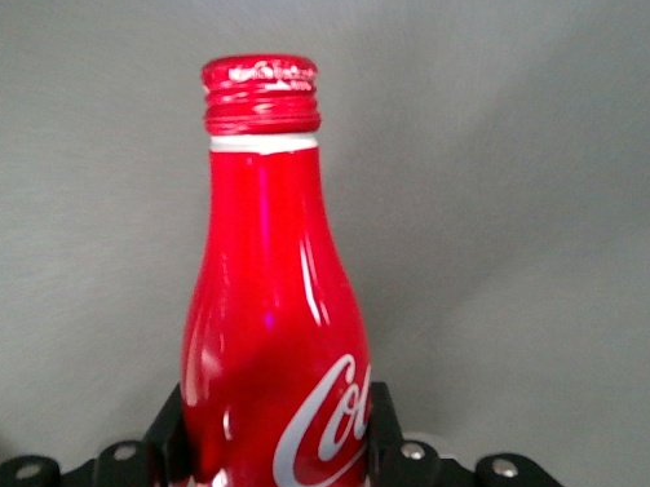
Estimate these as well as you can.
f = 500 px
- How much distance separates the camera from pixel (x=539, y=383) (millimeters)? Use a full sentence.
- Relative to the camera, pixel (x=539, y=383) sits at a depth of 232 millimeters.
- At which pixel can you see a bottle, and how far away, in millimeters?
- (x=273, y=352), 112 millimeters
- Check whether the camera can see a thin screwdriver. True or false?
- False
